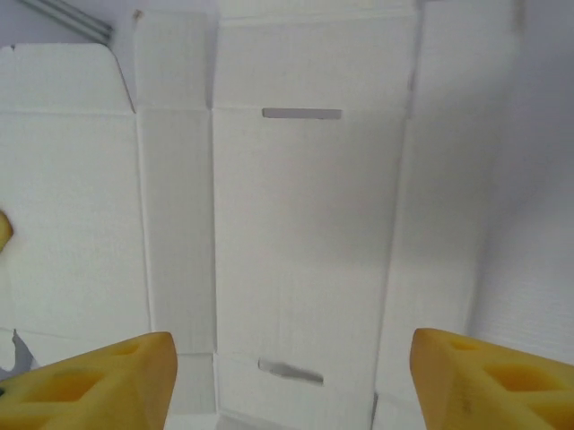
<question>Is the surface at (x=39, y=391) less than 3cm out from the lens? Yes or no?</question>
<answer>No.</answer>
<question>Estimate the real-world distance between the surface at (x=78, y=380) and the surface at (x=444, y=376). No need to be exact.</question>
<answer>Close to 8cm.</answer>
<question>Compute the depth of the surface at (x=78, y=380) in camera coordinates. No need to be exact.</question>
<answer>The surface at (x=78, y=380) sits about 7cm away.</answer>
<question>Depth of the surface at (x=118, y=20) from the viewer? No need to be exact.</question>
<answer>The camera is 69cm from the surface at (x=118, y=20).</answer>
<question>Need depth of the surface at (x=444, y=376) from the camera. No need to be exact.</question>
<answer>Estimated at 8cm.</answer>
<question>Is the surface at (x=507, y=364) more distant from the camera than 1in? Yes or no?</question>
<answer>Yes.</answer>
